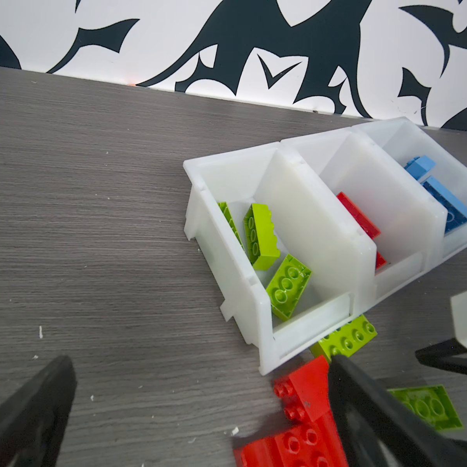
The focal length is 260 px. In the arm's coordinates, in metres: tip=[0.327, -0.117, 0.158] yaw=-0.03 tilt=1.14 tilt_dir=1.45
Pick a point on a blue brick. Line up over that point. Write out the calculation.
Blue brick: at (459, 213)
Going straight down, the gripper lands at: (162, 411)
Gap right in the image ≈ 0.341 m
Gap up in the image ≈ 0.181 m
Image right, in the arm's axes = (cos(yaw), sin(yaw)) = (cos(-0.03), sin(-0.03)) = (1.000, -0.030)
Image up, in the arm's axes = (-sin(yaw), cos(yaw)) = (0.030, 1.000)
Move = gap right · image right + gap up · image up = 0.341 · (1.000, -0.030) + 0.181 · (0.030, 1.000) = (0.346, 0.171) m
Target = tip + move = (0.327, -0.117) + (0.346, 0.171) = (0.673, 0.054) m
Distance to move = √(0.346² + 0.171²) = 0.386 m
Lined up before moving (within 0.02 m)? 0.386 ≥ 0.02, so no
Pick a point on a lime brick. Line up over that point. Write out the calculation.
Lime brick: at (285, 289)
Going straight down, the gripper lands at: (162, 411)
Gap right in the image ≈ 0.118 m
Gap up in the image ≈ 0.096 m
Image right, in the arm's axes = (cos(yaw), sin(yaw)) = (cos(-0.03), sin(-0.03)) = (1.000, -0.030)
Image up, in the arm's axes = (-sin(yaw), cos(yaw)) = (0.030, 1.000)
Move = gap right · image right + gap up · image up = 0.118 · (1.000, -0.030) + 0.096 · (0.030, 1.000) = (0.121, 0.092) m
Target = tip + move = (0.327, -0.117) + (0.121, 0.092) = (0.448, -0.025) m
Distance to move = √(0.121² + 0.092²) = 0.152 m
Lined up before moving (within 0.02 m)? 0.152 ≥ 0.02, so no
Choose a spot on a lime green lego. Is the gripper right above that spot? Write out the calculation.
Lime green lego: at (264, 253)
Going straight down, the gripper lands at: (162, 411)
Gap right in the image ≈ 0.091 m
Gap up in the image ≈ 0.121 m
Image right, in the arm's axes = (cos(yaw), sin(yaw)) = (cos(-0.03), sin(-0.03)) = (1.000, -0.030)
Image up, in the arm's axes = (-sin(yaw), cos(yaw)) = (0.030, 1.000)
Move = gap right · image right + gap up · image up = 0.091 · (1.000, -0.030) + 0.121 · (0.030, 1.000) = (0.095, 0.118) m
Target = tip + move = (0.327, -0.117) + (0.095, 0.118) = (0.422, 0.001) m
Distance to move = √(0.095² + 0.118²) = 0.151 m
Lined up (within 0.02 m)? 0.151 ≥ 0.02, so no
